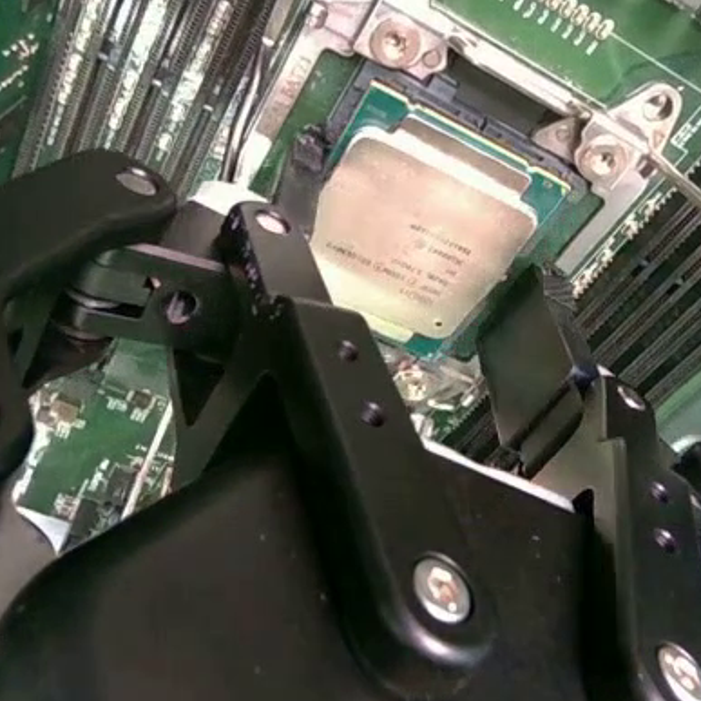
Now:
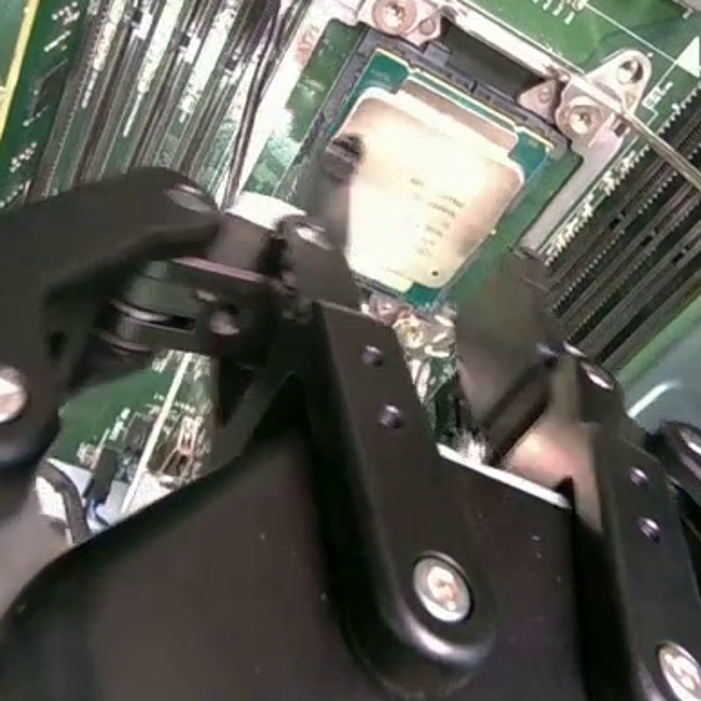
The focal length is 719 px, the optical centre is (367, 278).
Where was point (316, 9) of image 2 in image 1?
[306, 39]
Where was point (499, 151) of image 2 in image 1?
[510, 193]
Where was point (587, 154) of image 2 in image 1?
[609, 197]
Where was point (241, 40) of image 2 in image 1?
[223, 73]
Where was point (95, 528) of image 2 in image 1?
hidden
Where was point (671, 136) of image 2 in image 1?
out of view
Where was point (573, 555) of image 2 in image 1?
on the gripper
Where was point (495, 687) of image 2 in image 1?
on the gripper
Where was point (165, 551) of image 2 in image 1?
on the gripper
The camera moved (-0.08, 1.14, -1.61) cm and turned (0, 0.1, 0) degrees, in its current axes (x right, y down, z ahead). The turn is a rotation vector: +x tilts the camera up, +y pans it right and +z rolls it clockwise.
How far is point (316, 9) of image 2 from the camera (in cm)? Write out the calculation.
In image 1: (306, 39)
Lens distortion: small
With the camera's turn undone = (306, 39) rotated by (0, -0.1, 0) degrees = (305, 39)
Disparity in y = 39 - 9 = 30 px
Pixels from centre = 39 - 278 = -239 px
Depth = (focal length * move down - pixels from centre * move ahead) / disparity = (719 * 1.14 - (-239) * (-1.61)) / 30 = (819.66 - 384.79) / 30 = 434.87 / 30 = 14.5 cm
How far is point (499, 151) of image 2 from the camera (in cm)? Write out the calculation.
In image 1: (510, 193)
Lens distortion: small
With the camera's turn undone = (510, 193) rotated by (0, -0.1, 0) degrees = (509, 193)
Disparity in y = 193 - 151 = 42 px
Pixels from centre = 193 - 278 = -85 px
Depth = (focal length * move down - pixels from centre * move ahead) / disparity = (719 * 1.14 - (-85) * (-1.61)) / 42 = (819.66 - 136.85) / 42 = 682.81 / 42 = 16.3 cm
